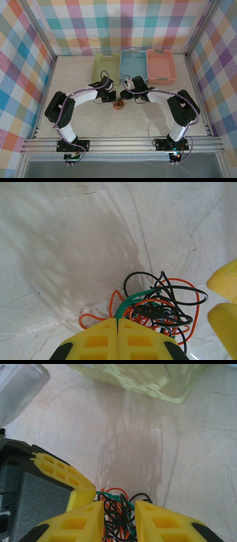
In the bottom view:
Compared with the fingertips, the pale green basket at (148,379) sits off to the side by 2 centimetres right.
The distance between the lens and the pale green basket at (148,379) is 12 centimetres.
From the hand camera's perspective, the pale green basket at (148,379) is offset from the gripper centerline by 7 centimetres up.
